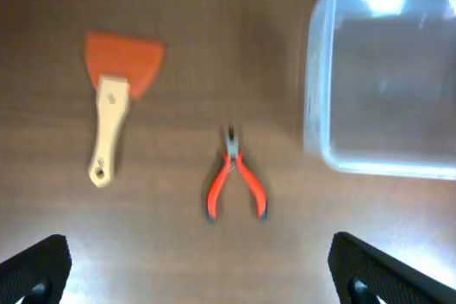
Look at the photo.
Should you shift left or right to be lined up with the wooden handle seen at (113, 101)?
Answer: Left.
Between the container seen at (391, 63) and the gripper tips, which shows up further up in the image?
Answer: The container seen at (391, 63).
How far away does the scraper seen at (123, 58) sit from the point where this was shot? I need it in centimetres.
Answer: 33.5 cm.
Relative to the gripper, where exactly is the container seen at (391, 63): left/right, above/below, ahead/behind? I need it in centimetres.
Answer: 21.9 cm right, 2.1 cm up and 25.9 cm forward.
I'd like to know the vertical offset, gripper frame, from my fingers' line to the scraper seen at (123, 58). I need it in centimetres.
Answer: 2.3 cm up.
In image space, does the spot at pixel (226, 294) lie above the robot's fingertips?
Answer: No.
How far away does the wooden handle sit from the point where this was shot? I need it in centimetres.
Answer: 32.9 cm.
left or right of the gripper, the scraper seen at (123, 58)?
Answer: Left.
